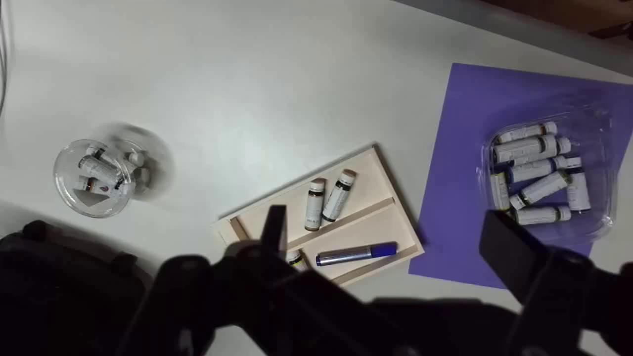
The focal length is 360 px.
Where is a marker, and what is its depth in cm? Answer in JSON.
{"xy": [330, 257], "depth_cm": 57.7}
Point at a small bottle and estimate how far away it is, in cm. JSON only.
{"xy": [339, 194], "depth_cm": 54.2}
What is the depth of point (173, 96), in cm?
55.3
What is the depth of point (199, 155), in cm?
57.4
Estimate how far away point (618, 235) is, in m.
0.542
